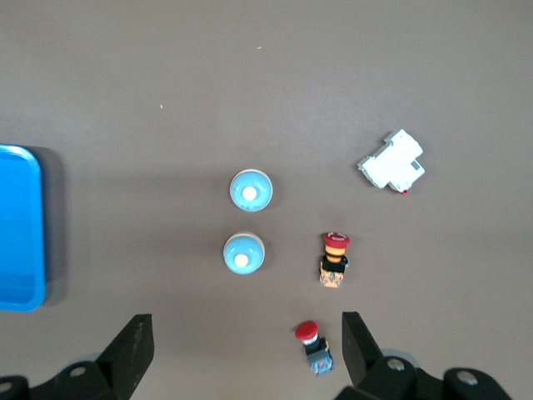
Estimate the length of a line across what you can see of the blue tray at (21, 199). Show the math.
True size ≈ 25.8 cm
Edge pixels: (22, 148), (22, 311)
Size in the image = 311 - 148 = 163 px
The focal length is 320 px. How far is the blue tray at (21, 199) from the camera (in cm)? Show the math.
Depth = focal length × true size / size in the image = 320 × 25.8 / 163 = 50.7 cm
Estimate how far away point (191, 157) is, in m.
0.488
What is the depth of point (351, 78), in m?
0.456
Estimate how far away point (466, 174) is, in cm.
47.0
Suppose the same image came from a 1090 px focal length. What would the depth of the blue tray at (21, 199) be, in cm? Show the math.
Depth = focal length × true size / size in the image = 1090 × 25.8 / 163 = 172.5 cm
